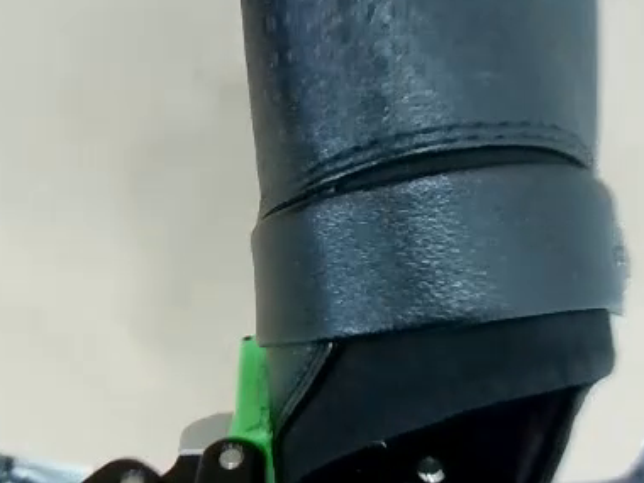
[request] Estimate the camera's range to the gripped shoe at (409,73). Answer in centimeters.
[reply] 8.5 centimeters.
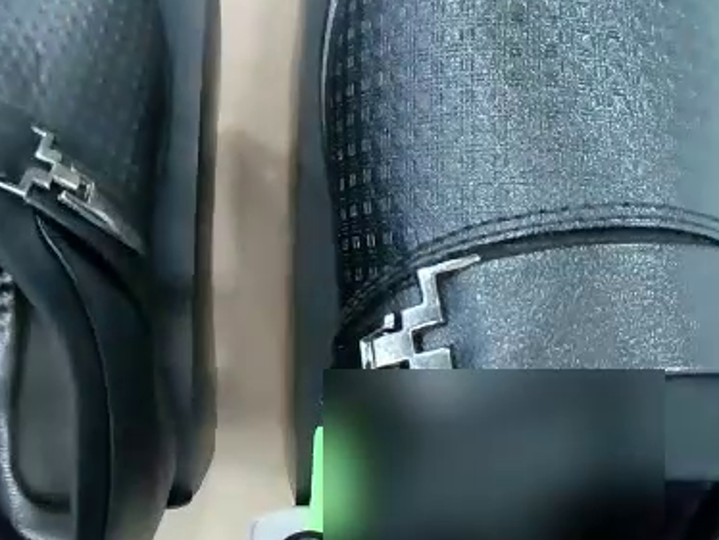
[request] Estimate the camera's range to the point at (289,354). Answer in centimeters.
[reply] 32.0 centimeters.
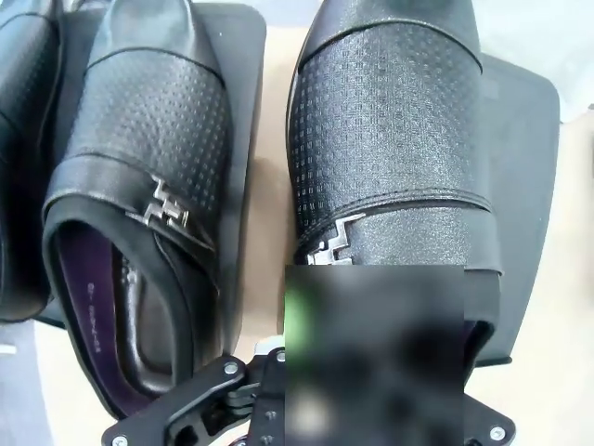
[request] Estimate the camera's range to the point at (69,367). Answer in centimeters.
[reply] 27.9 centimeters.
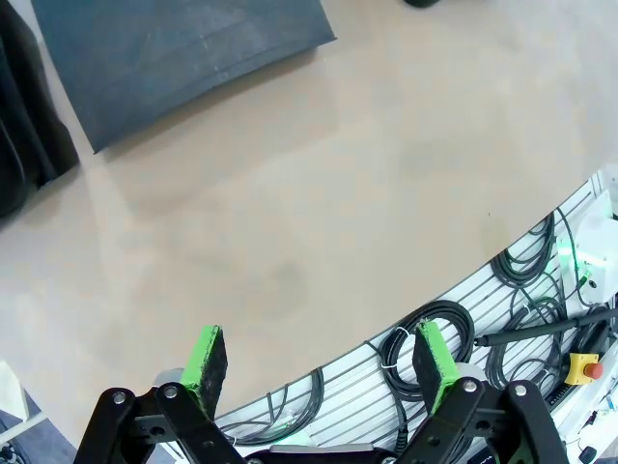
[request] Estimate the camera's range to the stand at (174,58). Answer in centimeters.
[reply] 22.3 centimeters.
